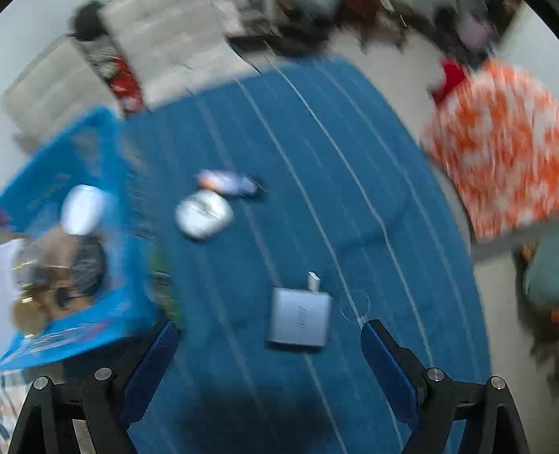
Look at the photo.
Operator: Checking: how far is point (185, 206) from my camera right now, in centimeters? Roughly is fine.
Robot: 28
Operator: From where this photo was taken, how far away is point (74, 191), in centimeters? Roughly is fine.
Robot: 27
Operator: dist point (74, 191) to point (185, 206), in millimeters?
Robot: 189
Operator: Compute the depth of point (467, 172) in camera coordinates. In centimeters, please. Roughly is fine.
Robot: 56
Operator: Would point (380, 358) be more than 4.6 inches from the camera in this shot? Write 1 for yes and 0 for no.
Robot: 0
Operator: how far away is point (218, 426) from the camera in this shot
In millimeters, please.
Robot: 218
